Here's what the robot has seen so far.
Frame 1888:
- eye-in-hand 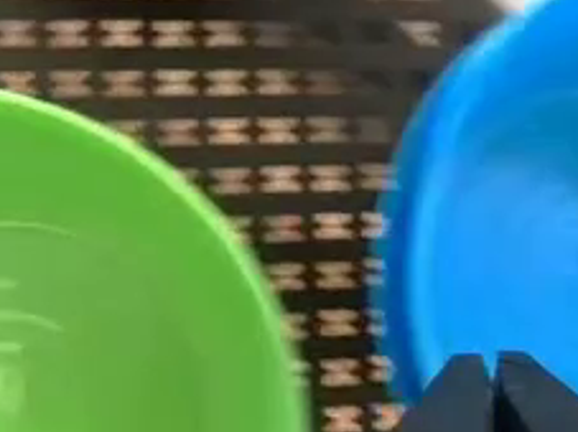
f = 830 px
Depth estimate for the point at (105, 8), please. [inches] ~7.6 inches
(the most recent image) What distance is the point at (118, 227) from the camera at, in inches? ~6.7 inches
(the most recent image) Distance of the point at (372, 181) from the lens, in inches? ~7.5 inches
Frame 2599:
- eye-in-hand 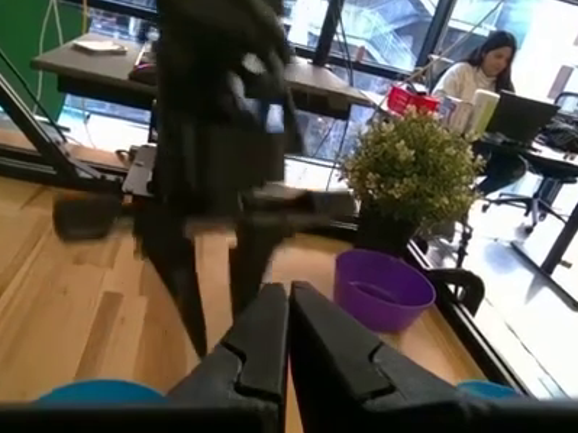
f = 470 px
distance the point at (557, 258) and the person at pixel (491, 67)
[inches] ~53.7 inches
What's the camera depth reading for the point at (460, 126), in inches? ~96.3 inches
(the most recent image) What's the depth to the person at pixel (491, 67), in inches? ~123.6 inches
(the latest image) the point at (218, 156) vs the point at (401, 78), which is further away the point at (401, 78)
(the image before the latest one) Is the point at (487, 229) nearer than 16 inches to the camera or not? yep
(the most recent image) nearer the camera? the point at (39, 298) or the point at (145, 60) the point at (39, 298)
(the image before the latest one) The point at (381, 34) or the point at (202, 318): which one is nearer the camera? the point at (202, 318)
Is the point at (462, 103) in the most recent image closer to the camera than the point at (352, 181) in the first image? nope
